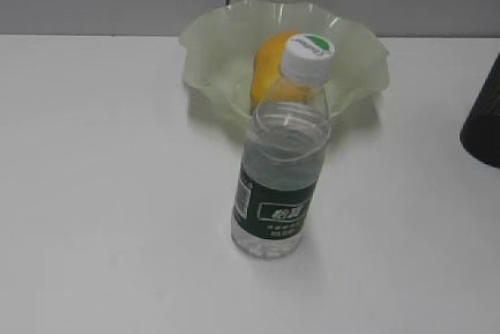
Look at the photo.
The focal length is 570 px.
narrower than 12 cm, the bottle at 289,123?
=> Yes.
